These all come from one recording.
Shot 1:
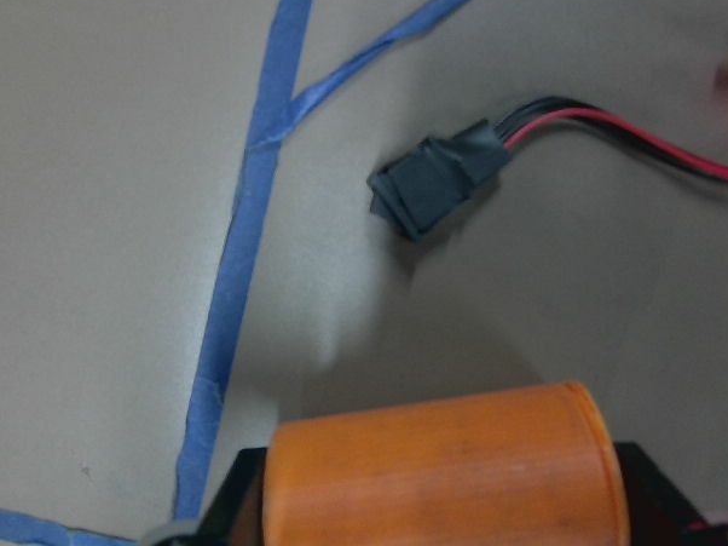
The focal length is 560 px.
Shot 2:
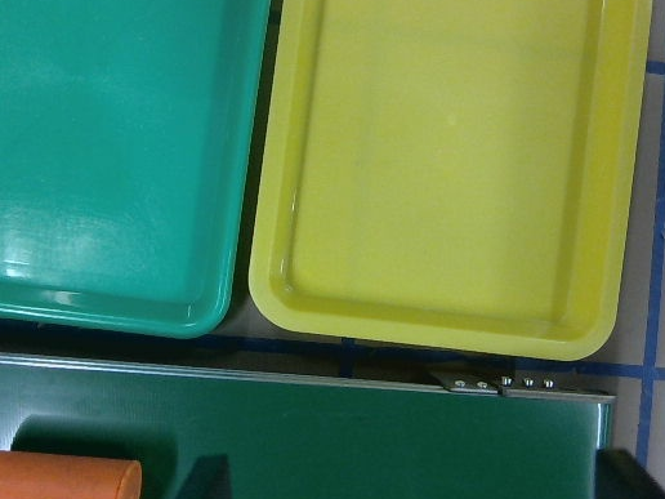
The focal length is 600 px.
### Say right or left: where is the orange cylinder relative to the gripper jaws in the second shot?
left

